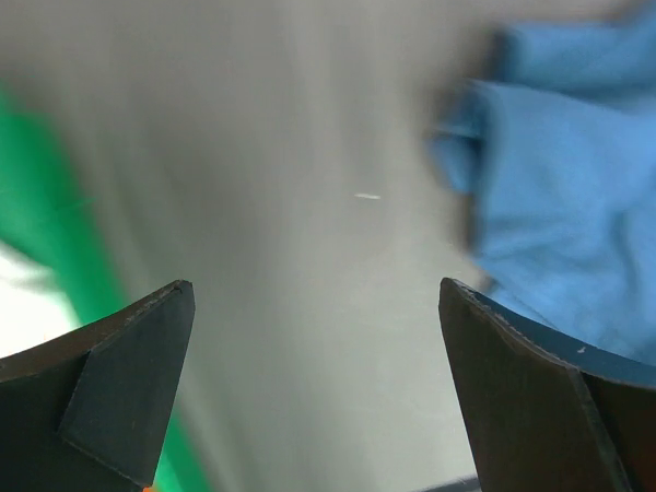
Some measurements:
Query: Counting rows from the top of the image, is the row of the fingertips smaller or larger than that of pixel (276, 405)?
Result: smaller
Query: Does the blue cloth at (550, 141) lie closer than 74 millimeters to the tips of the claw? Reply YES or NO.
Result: NO
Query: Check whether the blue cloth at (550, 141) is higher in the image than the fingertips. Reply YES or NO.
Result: YES
